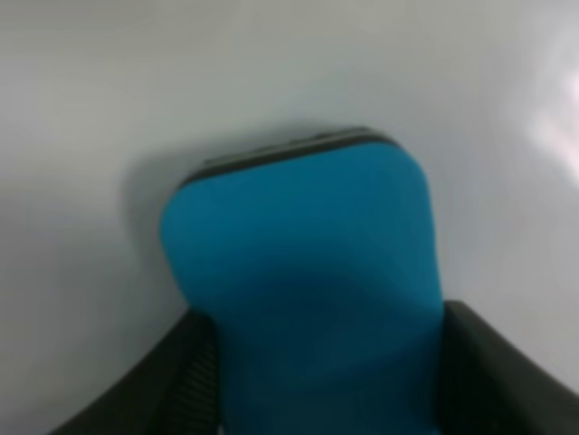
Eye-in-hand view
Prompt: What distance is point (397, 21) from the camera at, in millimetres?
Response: Its depth is about 105 mm.

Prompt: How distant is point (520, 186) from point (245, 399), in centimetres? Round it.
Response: Close to 7 cm.

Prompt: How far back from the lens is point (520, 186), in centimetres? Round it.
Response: I'd estimate 12 cm.

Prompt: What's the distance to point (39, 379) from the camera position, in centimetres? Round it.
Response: Maybe 12 cm.

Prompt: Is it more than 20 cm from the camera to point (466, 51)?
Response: No.

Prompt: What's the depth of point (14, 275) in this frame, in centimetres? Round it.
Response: Its depth is about 11 cm.

